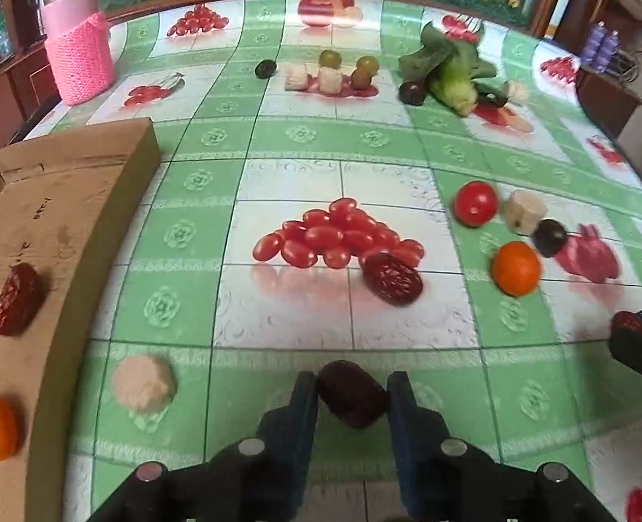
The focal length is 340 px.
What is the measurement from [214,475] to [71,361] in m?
0.115

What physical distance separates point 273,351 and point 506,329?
0.408 ft

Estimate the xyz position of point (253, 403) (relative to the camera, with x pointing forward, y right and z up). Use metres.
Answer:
(0.137, -0.030, -0.061)

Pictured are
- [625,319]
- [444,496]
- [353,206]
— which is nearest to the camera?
[444,496]

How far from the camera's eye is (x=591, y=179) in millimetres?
279

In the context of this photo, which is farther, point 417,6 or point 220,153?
point 417,6

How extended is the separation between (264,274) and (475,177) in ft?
0.588

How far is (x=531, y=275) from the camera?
0.535 ft

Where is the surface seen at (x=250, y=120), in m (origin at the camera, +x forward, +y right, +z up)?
(0.264, -0.059, 0.117)

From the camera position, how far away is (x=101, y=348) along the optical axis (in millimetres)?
145

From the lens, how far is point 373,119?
27.7cm

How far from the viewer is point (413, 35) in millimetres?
401

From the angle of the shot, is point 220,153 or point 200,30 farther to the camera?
point 200,30

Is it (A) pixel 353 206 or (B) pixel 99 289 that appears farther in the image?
(A) pixel 353 206

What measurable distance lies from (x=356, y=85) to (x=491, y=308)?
25.1 centimetres

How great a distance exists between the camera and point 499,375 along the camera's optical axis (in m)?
0.150

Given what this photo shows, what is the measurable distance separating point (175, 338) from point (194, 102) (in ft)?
0.774

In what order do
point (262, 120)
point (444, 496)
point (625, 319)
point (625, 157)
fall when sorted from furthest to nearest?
1. point (625, 157)
2. point (262, 120)
3. point (625, 319)
4. point (444, 496)

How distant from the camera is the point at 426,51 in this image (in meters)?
0.310

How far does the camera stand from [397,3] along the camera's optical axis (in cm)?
37.3

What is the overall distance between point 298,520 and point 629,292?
0.283m

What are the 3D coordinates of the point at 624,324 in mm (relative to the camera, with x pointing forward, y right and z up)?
(123, 156, -29)

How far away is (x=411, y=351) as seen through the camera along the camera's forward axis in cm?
15.6
